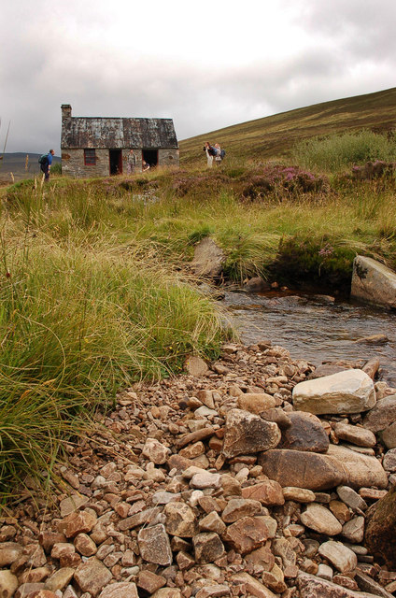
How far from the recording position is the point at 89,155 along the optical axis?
35.4 meters

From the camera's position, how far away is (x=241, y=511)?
6.69 feet

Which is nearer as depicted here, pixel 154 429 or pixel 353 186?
pixel 154 429

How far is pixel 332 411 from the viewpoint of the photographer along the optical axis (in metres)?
3.13

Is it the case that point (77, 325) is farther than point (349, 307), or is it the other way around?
point (349, 307)

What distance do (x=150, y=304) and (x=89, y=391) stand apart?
170 centimetres

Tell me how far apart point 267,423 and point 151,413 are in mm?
821

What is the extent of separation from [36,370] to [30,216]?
4.26 metres

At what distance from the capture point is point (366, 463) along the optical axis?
2.52m

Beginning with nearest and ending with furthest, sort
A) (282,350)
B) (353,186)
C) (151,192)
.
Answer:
(282,350) < (353,186) < (151,192)

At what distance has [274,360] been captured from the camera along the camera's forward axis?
4195 mm

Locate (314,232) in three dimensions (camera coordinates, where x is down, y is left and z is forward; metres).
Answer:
(-1.28, -2.23, 8.62)

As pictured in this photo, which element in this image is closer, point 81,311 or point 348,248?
point 81,311

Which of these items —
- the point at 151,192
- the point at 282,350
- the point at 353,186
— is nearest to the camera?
the point at 282,350

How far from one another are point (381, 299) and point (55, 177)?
29.8 metres

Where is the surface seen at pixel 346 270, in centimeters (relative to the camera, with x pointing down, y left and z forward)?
(-48, -248, 752)

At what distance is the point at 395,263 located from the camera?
25.6ft

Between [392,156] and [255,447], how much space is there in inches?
751

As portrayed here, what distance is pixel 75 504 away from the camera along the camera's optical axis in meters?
2.13

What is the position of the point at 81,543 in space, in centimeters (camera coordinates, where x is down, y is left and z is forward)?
(105, 50, 193)

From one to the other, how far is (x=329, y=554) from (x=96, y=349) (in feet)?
5.91

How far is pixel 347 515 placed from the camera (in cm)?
219

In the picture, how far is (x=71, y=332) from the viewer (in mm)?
2727
